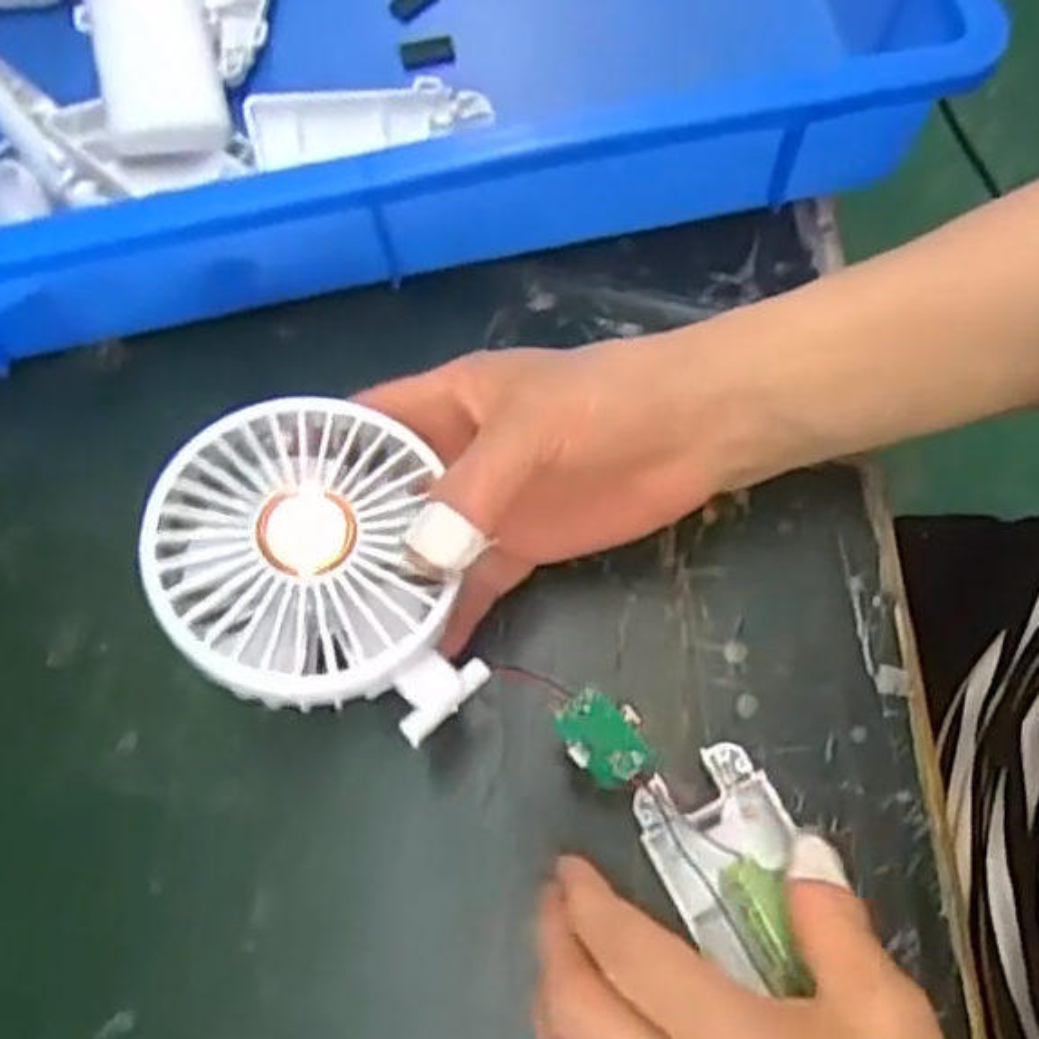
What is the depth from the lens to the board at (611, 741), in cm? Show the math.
Opposite edges: (581, 690), (630, 791)
Physical size across the line of sight ≈ 3.4 cm
Size in pixels = √((630 - 581)² + (791 - 690)²) = 112 px
Focal length ≈ 1030 px
Distance = focal length · physical size / size in pixels = 1030 · 3.4 / 112 = 31.3 cm
